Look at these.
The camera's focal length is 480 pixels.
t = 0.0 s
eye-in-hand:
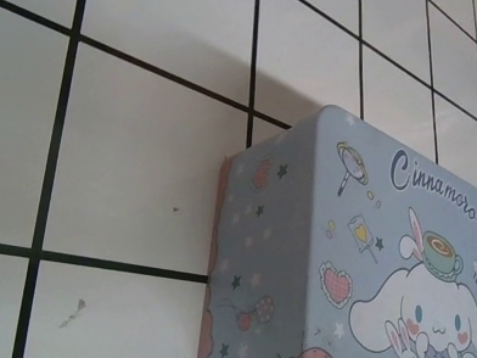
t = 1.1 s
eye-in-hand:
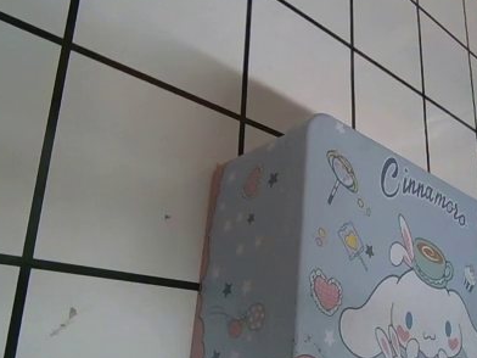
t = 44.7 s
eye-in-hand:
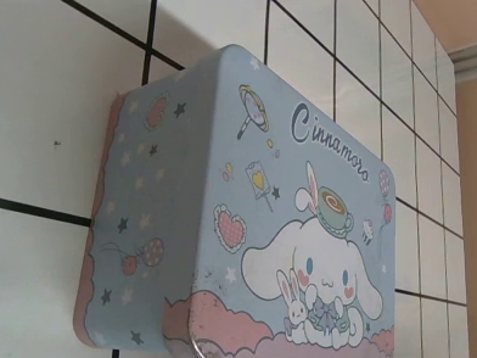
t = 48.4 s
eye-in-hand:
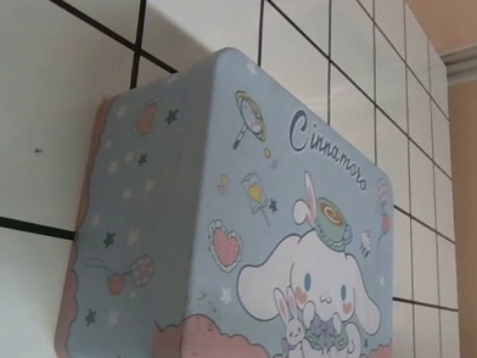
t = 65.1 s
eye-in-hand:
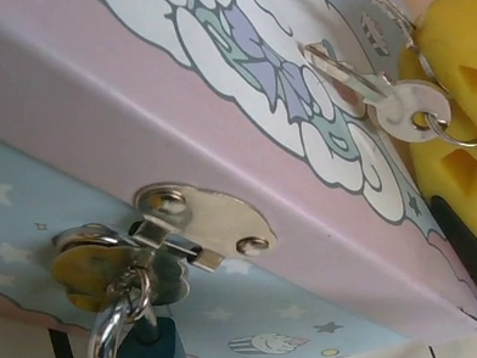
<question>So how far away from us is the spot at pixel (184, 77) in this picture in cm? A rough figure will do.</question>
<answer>6 cm</answer>
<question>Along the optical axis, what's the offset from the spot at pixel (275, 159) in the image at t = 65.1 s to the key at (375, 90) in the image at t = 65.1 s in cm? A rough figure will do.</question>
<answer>2 cm</answer>
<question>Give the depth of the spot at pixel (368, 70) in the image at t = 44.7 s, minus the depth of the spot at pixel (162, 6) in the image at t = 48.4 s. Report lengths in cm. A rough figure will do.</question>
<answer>22 cm</answer>
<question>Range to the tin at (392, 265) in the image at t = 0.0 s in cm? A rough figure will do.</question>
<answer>21 cm</answer>
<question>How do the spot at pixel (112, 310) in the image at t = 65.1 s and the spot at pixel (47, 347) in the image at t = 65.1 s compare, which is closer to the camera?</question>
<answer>the spot at pixel (112, 310) in the image at t = 65.1 s</answer>
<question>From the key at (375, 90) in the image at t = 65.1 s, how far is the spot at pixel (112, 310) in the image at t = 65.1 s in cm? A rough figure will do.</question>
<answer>6 cm</answer>
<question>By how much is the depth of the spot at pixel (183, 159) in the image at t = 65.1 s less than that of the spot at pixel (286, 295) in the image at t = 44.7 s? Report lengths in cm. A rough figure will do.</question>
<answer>15 cm</answer>
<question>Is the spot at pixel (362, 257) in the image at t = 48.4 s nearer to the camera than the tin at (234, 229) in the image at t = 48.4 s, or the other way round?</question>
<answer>the tin at (234, 229) in the image at t = 48.4 s</answer>
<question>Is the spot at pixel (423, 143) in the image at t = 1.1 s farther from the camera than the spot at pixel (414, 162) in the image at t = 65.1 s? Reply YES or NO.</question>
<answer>YES</answer>
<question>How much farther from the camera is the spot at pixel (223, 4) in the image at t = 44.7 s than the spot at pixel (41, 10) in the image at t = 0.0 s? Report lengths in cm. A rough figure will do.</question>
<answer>10 cm</answer>
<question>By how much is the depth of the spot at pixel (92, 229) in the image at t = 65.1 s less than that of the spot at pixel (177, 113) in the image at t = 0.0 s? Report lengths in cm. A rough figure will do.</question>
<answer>18 cm</answer>
